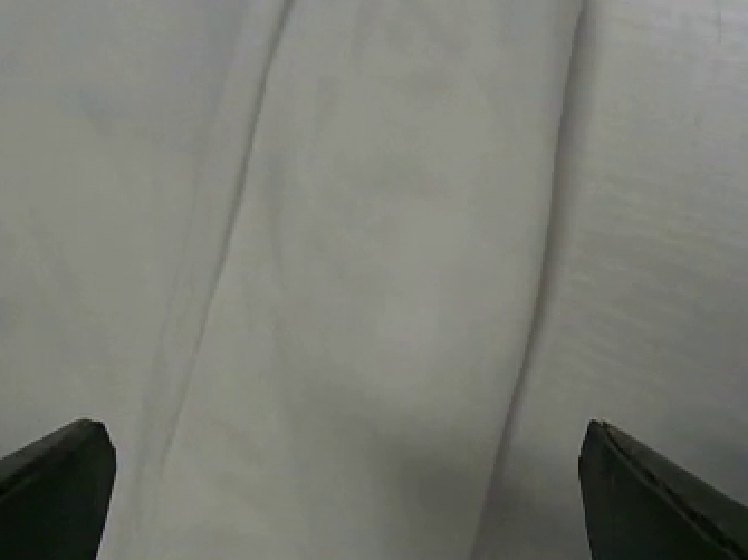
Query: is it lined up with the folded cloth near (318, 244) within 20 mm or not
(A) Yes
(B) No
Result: B
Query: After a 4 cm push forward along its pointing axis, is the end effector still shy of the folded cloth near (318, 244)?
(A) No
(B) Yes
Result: B
